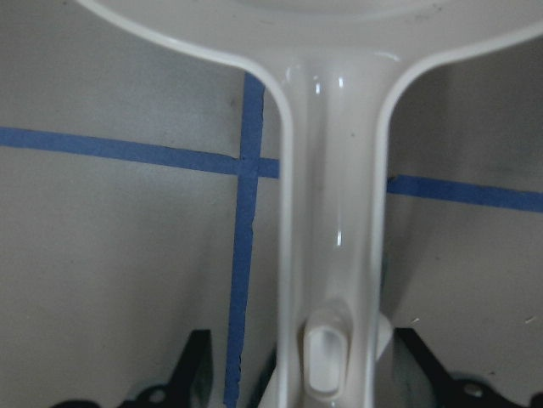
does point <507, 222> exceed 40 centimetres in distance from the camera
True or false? False
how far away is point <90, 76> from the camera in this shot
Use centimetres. About 18.0 centimetres
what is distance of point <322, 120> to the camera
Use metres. About 0.140 metres
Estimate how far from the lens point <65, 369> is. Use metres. About 0.265 metres
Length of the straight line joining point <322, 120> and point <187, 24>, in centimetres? About 5.5 centimetres
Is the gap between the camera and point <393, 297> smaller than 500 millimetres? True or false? True
